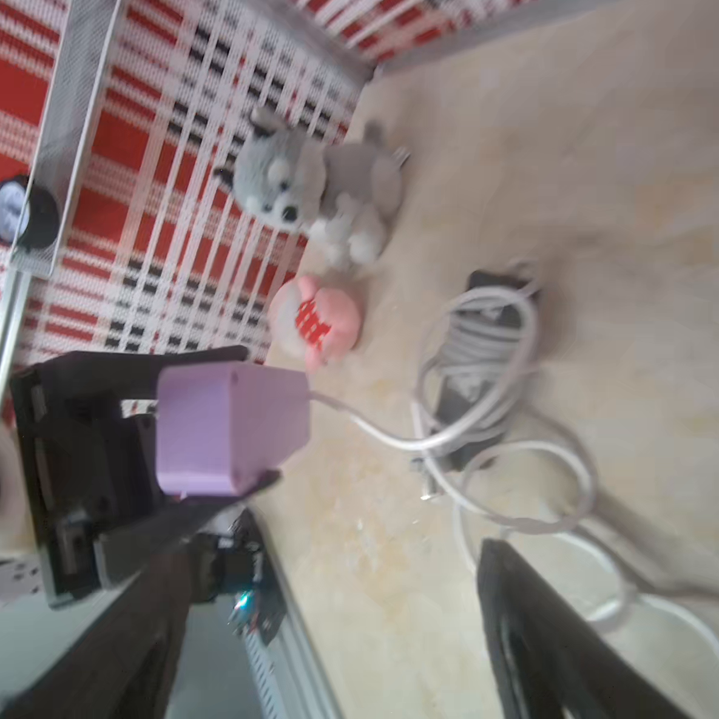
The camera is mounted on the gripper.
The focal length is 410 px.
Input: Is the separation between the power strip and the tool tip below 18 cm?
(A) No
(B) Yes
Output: (B) Yes
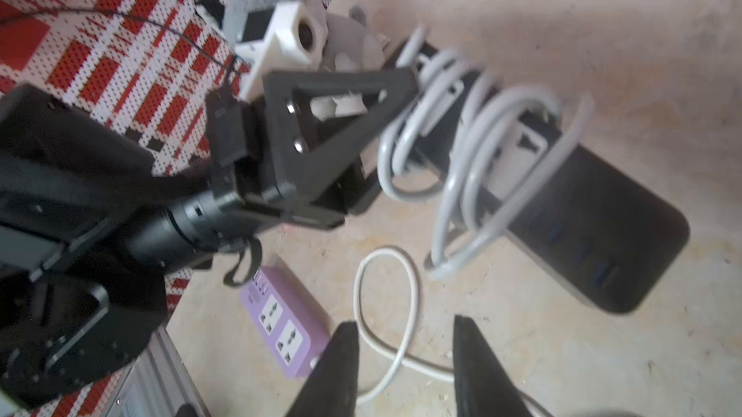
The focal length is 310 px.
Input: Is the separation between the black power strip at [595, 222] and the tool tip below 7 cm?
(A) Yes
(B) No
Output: (B) No
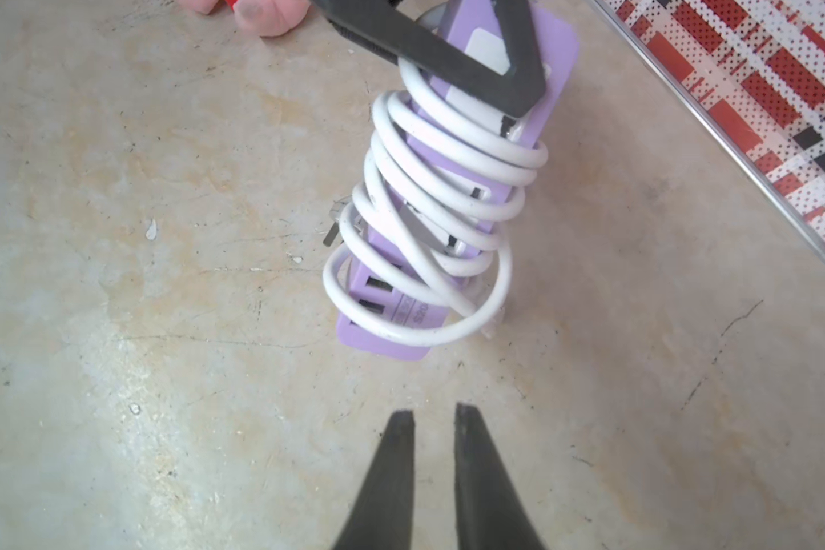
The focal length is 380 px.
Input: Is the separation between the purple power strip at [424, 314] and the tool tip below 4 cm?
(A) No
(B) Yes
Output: (A) No
